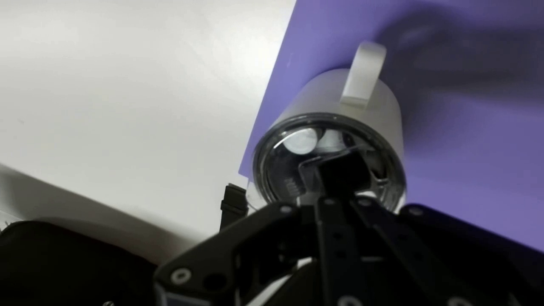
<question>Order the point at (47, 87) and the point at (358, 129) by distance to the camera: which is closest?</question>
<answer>point at (358, 129)</answer>
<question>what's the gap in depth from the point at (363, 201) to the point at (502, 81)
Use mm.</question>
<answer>82</answer>
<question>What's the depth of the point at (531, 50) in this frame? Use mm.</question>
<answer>199</answer>
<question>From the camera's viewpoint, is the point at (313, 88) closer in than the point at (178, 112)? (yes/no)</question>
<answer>Yes</answer>
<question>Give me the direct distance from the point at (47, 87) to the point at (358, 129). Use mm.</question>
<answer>361</answer>
